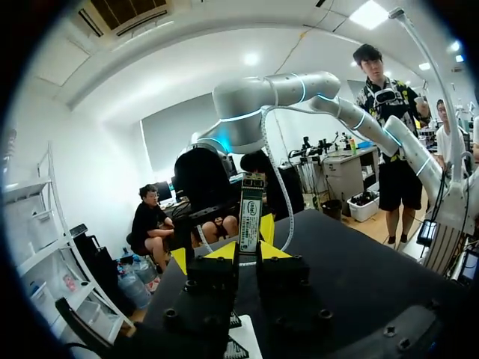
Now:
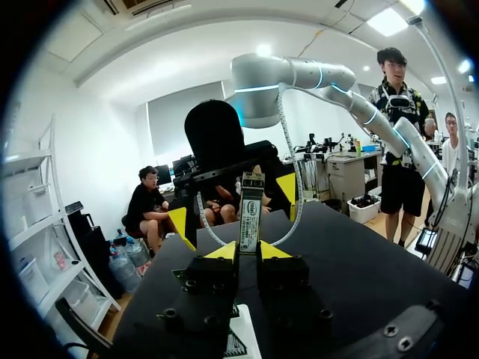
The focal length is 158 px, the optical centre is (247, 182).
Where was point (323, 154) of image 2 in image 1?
[319, 156]
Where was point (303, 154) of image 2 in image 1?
[299, 158]
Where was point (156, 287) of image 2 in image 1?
[167, 303]
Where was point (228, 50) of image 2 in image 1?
[215, 62]
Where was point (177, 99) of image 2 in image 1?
[171, 114]
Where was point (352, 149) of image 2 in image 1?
[348, 148]
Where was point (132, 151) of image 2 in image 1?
[130, 169]
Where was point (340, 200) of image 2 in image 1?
[340, 200]
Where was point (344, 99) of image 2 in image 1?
[331, 106]
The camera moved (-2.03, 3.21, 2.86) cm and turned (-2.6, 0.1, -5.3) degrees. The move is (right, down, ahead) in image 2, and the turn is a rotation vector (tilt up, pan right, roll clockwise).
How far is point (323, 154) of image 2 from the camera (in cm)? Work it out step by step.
Same point in image 1: (319, 156)
Lens distortion: too large to triangulate
Estimated depth ≈ 195.7 cm
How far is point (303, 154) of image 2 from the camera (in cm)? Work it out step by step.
Same point in image 1: (299, 158)
Lens distortion: small
Corrected for the turn = (299, 158) rotated by (2.6, -0.1, 5.3) degrees = (301, 156)
Shift in x = 301 - 303 = -2 px, too small to triangulate
Estimated depth ≈ 248.7 cm
